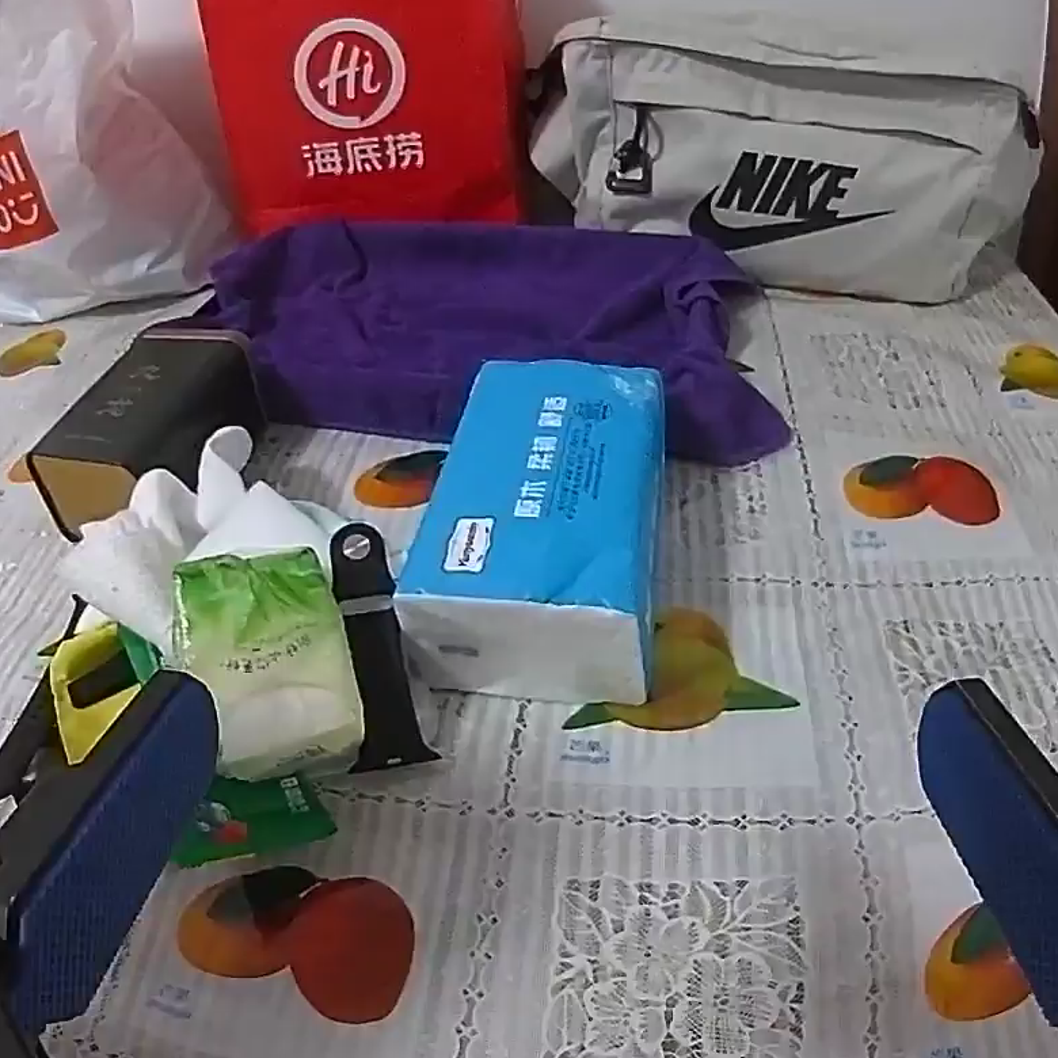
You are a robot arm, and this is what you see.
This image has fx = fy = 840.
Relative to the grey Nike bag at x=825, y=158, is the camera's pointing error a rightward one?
No
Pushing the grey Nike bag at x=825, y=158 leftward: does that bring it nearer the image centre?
Yes
